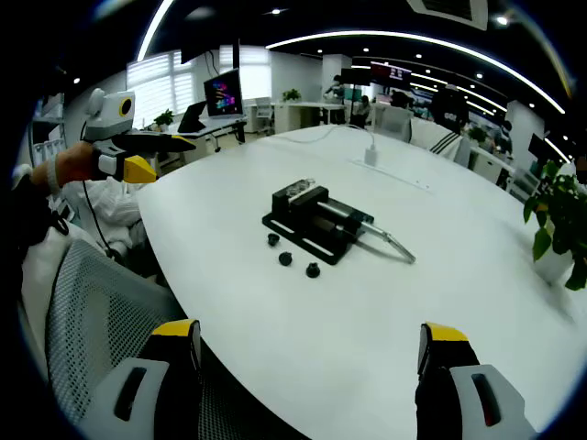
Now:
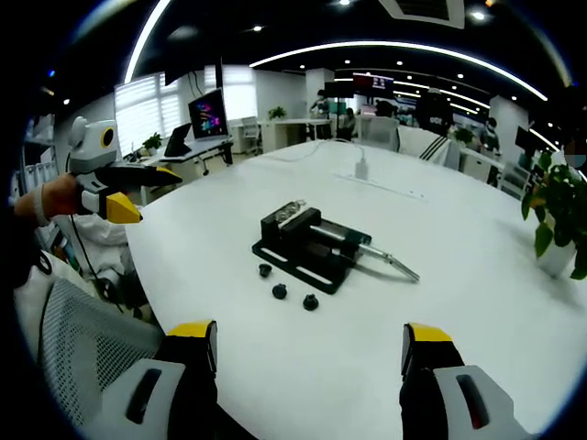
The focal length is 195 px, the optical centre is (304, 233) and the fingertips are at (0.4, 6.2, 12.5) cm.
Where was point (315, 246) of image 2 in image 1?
[322, 221]
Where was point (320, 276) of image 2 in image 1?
[323, 248]
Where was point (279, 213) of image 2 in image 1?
[290, 188]
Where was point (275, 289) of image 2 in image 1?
[282, 257]
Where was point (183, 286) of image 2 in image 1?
[194, 252]
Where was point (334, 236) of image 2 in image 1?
[339, 213]
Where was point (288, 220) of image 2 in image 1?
[298, 195]
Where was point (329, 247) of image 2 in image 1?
[334, 223]
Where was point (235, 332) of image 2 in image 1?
[240, 294]
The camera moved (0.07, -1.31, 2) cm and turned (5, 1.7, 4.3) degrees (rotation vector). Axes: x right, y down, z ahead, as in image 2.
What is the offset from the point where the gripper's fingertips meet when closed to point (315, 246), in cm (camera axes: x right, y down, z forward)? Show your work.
Same point in image 1: (322, 221)
Lens distortion: small
Without the rotation = (322, 221) rotated by (-5, -1.7, -4.3) degrees = (316, 237)
Disparity in y = 237 - 246 = -9 px, too small to triangulate
Estimated depth: about 27.0 cm
Right of the camera = (x - centre x) * depth / focal length = (315 - 304) * 27.0 / 195 = 1.5 cm
Down from the camera = (y - centre y) * depth / focal length = (246 - 233) * 27.0 / 195 = 1.8 cm
From the fingertips = (right, down, depth) - fingertips = (1.5, 1.8, 27.0) - (0.4, 6.2, 12.5) = (1.1, -4.4, 14.5) cm
Between the fingers? no
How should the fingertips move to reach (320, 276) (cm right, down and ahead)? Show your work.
Same point in image 1: (323, 248)
Lens distortion: small
Without the rotation = (323, 248) rotated by (-5, -1.7, -4.3) degrees = (319, 264)
Disparity in y = 264 - 276 = -12 px
Pixels from centre = 264 - 233 = 31 px
Depth = (focal length * move down - pixels from centre * move ahead) / disparity = (195 * (-1.31) - 31 * 2) / (-12) = (-255.45 - 62) / (-12) = -317.45 / (-12) = 26.5 cm
Right of the camera = (x - centre x) * depth / focal length = (320 - 304) * 26.5 / 195 = 2.2 cm
Down from the camera = (y - centre y) * depth / focal length = (276 - 233) * 26.5 / 195 = 5.8 cm
From the fingertips = (right, down, depth) - fingertips = (2.2, 5.8, 26.5) - (0.4, 6.2, 12.5) = (1.8, -0.4, 14.0) cm
Between the fingers? no
